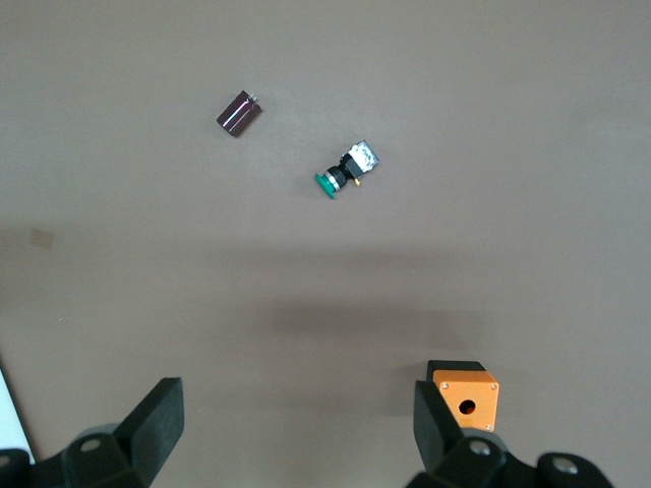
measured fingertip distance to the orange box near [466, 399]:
41.8 centimetres.
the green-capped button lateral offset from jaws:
Right by 3.7 centimetres.
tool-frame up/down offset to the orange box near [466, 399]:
Down by 17.9 centimetres.
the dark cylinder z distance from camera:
48.3 centimetres.
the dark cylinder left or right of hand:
Left.
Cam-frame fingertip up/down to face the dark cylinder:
Up.
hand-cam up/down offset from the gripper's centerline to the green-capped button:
Up by 11.5 centimetres.
